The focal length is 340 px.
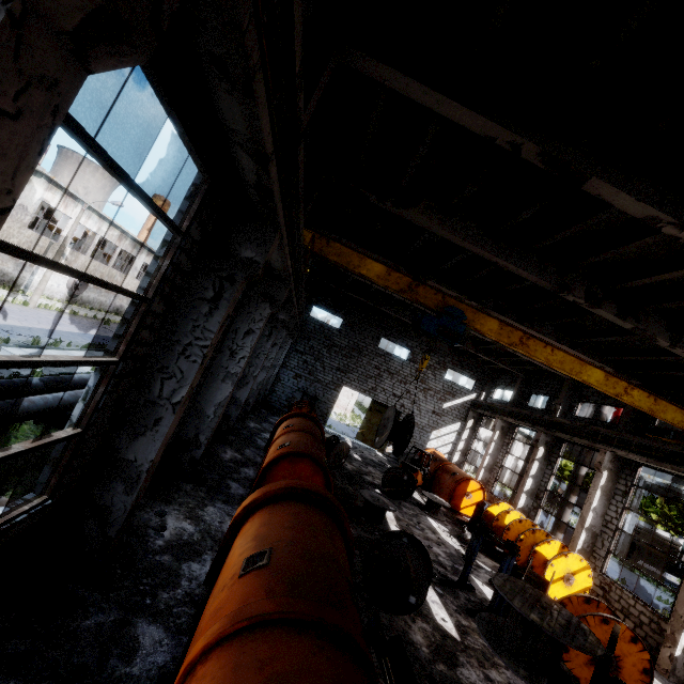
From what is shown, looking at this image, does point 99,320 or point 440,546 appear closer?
point 440,546

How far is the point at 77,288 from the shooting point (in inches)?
1416

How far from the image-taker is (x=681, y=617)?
11.3 m

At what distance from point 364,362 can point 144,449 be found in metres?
23.9

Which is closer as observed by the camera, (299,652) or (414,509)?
(299,652)

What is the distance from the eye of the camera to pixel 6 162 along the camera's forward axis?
4.92 ft

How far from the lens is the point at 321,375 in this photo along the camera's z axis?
2841cm

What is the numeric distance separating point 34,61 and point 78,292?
143ft

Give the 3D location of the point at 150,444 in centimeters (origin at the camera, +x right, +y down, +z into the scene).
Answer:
(-312, 166, 555)

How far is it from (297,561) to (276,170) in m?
5.09

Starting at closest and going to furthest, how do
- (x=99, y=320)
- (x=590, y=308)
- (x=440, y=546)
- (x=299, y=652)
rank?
(x=299, y=652) → (x=590, y=308) → (x=440, y=546) → (x=99, y=320)

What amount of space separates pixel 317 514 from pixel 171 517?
3.92 metres

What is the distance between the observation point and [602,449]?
16328 mm

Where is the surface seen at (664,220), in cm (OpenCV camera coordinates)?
(655, -247, 695)

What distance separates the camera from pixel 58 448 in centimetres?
477

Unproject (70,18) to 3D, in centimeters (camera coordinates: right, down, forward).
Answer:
(-113, -135, 142)

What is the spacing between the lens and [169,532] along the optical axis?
7230mm

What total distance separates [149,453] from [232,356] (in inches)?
185

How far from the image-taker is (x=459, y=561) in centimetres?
1300

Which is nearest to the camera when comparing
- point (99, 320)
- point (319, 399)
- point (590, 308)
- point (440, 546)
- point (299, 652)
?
point (299, 652)

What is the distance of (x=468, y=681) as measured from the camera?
6953mm

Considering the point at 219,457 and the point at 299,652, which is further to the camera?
the point at 219,457

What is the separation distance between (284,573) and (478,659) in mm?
6835
